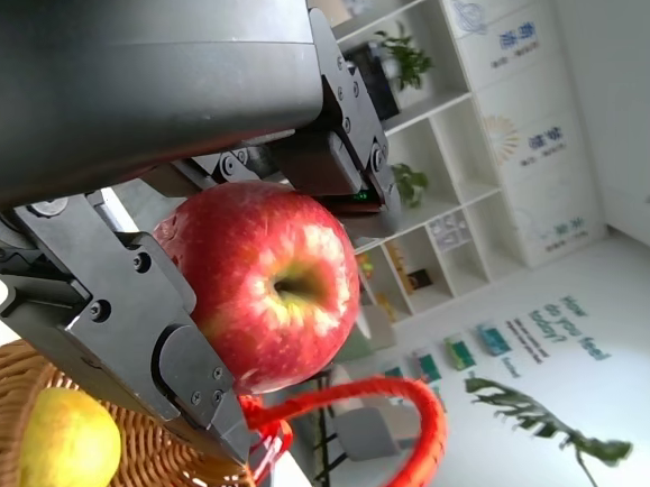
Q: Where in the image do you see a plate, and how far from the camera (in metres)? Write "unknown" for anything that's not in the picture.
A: unknown
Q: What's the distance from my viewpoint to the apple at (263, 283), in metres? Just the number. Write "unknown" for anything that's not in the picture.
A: 0.12
